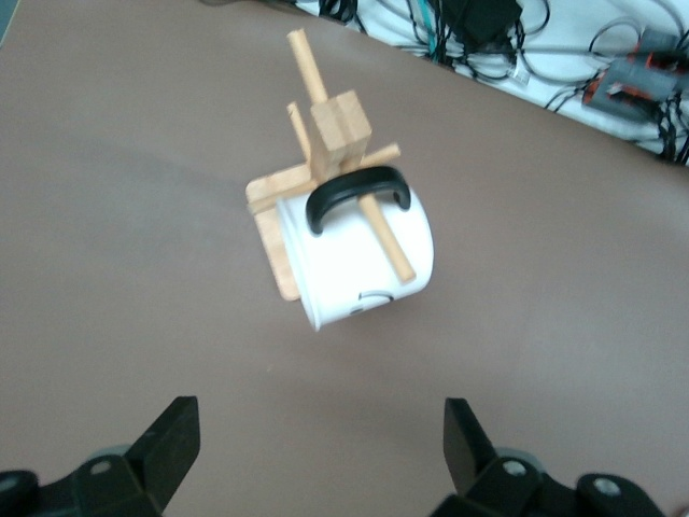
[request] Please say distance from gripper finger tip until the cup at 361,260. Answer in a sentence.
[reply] The gap between the jaw tips and the cup at 361,260 is about 10.8 cm.
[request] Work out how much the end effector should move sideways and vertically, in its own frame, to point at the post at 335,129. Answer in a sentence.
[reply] In the gripper frame, pointing the fingers straight at the post at 335,129 calls for a shift of 0.4 cm to the right and 12.6 cm up.
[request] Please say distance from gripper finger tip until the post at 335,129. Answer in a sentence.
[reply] The gap between the jaw tips and the post at 335,129 is about 13.9 cm.
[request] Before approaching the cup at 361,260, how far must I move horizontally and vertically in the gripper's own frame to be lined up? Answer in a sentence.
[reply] The alignment correction needed for the cup at 361,260 in the gripper's frame is 1.8 cm to the right and 5.6 cm up.
